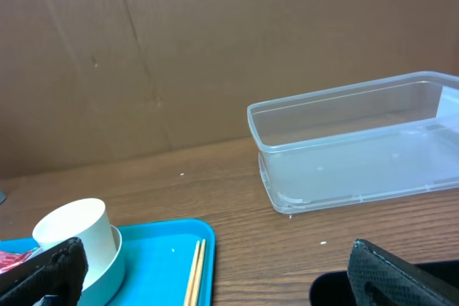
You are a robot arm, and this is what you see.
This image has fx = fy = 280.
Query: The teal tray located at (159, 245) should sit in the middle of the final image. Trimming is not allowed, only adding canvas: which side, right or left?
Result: Left
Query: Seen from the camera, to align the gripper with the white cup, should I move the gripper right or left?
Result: Left
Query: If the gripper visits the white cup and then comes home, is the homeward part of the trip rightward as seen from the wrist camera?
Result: Yes
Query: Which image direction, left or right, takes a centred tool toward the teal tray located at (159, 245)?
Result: Left
